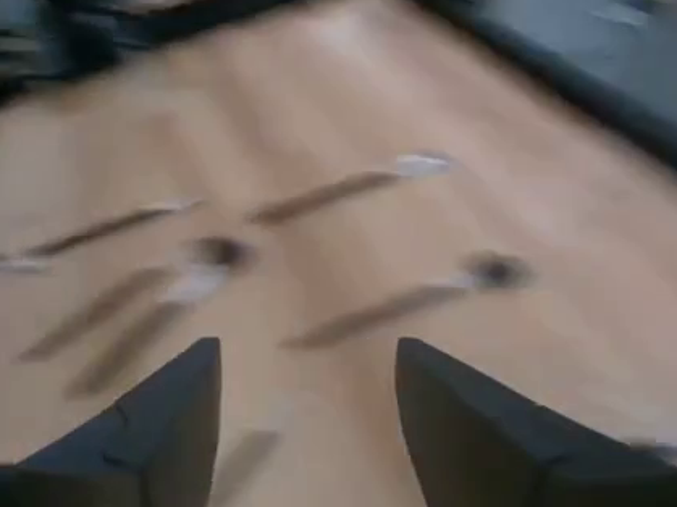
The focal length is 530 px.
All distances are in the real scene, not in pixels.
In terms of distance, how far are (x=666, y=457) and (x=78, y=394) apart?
31.5cm

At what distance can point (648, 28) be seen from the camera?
53.1 cm

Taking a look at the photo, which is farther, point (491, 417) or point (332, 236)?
point (332, 236)

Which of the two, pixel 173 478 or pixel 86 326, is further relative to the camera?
pixel 86 326

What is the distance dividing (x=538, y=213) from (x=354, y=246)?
0.128 metres

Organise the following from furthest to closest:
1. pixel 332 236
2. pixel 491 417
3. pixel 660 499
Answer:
1. pixel 332 236
2. pixel 491 417
3. pixel 660 499

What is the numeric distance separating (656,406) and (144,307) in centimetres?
30.0

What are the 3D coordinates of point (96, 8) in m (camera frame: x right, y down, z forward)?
(-0.264, -0.268, 0.547)

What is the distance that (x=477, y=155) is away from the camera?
1.403 ft

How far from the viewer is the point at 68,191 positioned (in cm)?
43.0

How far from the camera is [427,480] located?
0.305 feet

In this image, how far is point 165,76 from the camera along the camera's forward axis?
547mm

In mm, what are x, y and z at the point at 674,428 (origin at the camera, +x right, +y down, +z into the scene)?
(164, 87, 279)

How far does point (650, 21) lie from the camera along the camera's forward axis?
53.9 centimetres

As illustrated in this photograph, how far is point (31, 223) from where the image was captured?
404 millimetres

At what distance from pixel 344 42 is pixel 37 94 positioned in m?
0.341

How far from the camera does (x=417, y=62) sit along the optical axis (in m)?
0.526

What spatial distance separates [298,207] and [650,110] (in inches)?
10.87

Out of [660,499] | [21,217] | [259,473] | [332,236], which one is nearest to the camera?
[660,499]

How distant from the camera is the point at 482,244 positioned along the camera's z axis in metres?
0.366

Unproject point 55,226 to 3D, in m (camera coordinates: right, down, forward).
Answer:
(-0.231, -0.022, 0.401)

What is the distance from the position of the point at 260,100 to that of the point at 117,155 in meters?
0.145

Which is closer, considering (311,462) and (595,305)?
(311,462)
